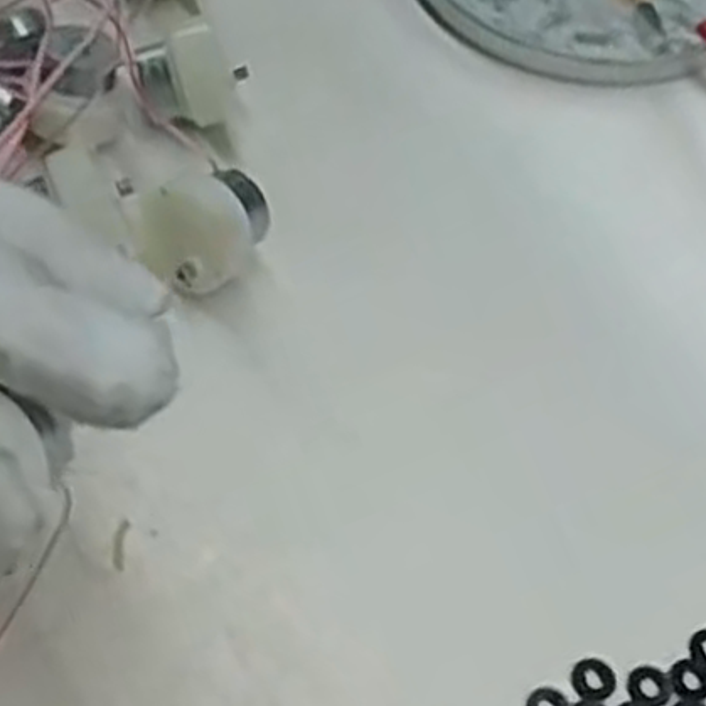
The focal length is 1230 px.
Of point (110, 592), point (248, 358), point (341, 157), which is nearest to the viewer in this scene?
point (110, 592)

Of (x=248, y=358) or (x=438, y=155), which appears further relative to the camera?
(x=438, y=155)

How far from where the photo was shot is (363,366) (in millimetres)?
360

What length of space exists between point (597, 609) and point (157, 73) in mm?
202

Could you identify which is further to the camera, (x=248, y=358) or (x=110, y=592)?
(x=248, y=358)

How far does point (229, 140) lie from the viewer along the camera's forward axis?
1.288ft

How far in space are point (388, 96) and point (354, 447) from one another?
12.8cm

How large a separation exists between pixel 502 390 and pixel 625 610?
0.07 metres

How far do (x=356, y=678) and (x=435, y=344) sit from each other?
0.11m

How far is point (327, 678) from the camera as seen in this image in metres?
0.30

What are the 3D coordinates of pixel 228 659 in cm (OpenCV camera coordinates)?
(-3.1, 7.6, 30.0)

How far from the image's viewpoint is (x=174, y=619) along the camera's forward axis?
0.30m

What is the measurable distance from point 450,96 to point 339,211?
0.06 metres

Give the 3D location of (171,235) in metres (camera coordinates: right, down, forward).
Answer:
(-0.052, -0.033, 0.346)

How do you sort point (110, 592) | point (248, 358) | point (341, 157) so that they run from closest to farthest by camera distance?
1. point (110, 592)
2. point (248, 358)
3. point (341, 157)

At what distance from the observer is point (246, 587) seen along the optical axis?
31.4cm

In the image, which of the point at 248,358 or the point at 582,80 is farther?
the point at 582,80

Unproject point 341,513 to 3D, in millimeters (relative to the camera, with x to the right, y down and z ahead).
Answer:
(-4, 43, 330)

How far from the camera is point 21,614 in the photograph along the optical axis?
11.57 inches

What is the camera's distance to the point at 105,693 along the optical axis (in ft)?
0.94

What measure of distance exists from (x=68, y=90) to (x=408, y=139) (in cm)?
10.8

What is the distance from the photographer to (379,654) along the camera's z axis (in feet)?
1.00

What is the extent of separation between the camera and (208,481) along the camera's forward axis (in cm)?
33.0
